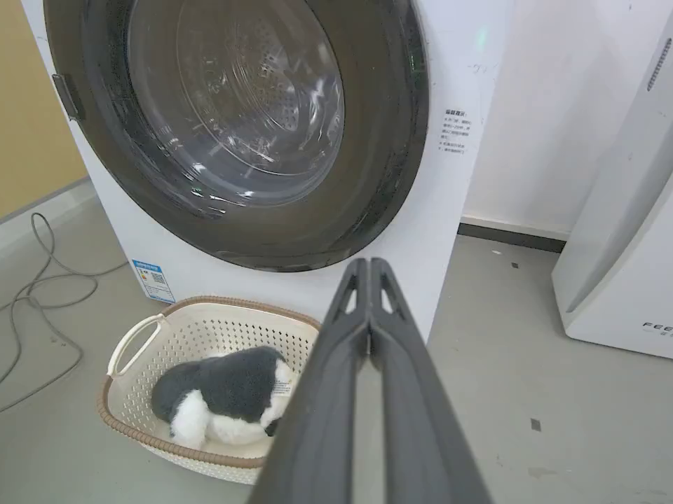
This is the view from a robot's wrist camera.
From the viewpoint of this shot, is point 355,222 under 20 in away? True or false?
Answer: true
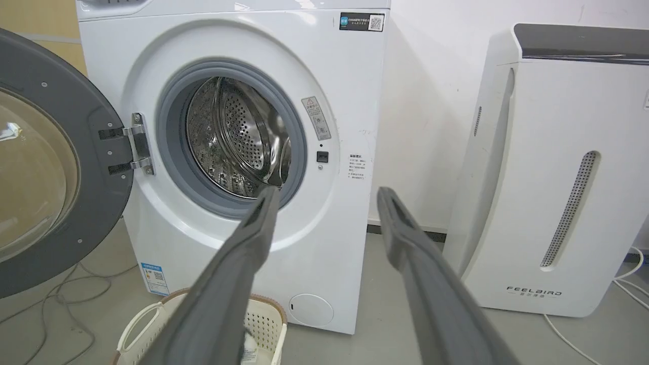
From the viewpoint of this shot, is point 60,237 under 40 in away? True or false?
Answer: true
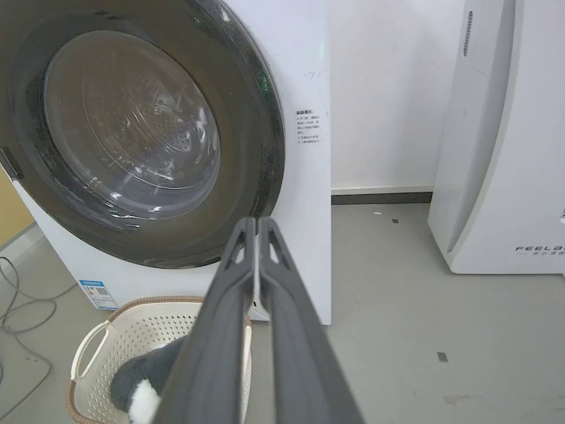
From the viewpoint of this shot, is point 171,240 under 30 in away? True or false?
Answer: true
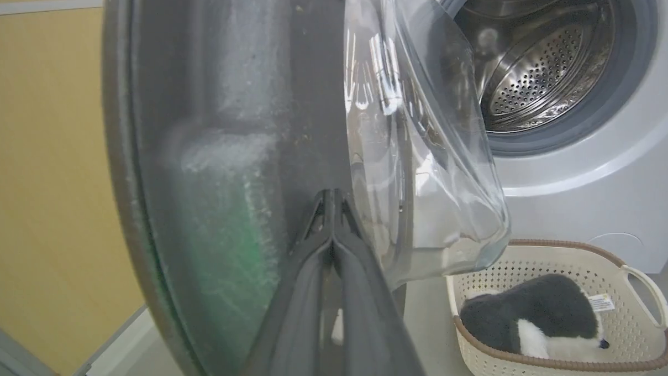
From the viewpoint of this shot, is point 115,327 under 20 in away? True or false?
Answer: false
